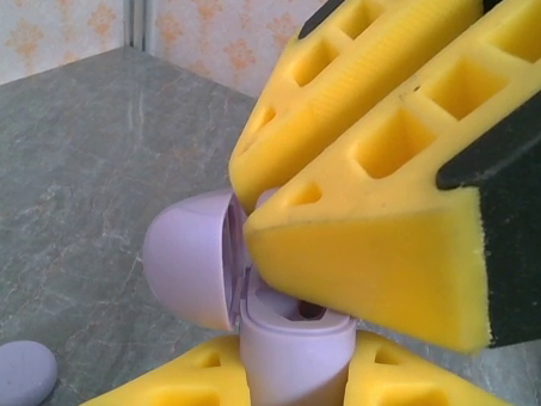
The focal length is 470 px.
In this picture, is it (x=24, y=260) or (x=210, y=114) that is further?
(x=210, y=114)

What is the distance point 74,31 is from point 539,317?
785 mm

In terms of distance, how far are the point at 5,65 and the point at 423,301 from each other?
719 millimetres

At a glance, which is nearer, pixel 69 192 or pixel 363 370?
pixel 363 370

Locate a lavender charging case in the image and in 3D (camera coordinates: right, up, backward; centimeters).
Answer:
(291,380), at (0.3, -2.7, -7.3)

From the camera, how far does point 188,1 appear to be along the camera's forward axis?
756 mm

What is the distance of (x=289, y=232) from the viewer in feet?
0.233

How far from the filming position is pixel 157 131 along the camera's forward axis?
1.956 feet

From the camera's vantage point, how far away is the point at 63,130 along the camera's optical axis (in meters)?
0.561

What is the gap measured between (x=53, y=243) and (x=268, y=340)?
0.400 meters

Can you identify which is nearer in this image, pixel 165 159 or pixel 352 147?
pixel 352 147

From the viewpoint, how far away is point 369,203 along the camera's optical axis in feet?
0.204

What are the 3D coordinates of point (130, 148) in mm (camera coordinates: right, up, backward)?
(-164, 64, -557)

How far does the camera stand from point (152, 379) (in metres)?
0.073

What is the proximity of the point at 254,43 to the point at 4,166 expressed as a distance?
41.0cm

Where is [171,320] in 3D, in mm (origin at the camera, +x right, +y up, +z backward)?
(-79, -94, -383)

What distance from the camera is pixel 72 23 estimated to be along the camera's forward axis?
709mm

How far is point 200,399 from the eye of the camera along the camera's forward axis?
0.235 feet
